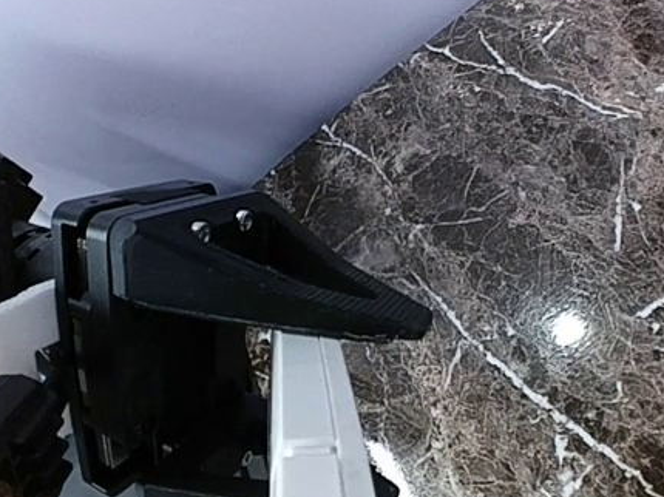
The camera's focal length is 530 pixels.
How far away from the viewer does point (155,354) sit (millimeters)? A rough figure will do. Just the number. 147
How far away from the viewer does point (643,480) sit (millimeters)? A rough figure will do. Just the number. 270
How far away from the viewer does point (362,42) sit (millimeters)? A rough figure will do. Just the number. 622
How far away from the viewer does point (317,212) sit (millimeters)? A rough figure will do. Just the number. 562
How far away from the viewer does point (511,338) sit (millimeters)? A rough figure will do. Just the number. 372
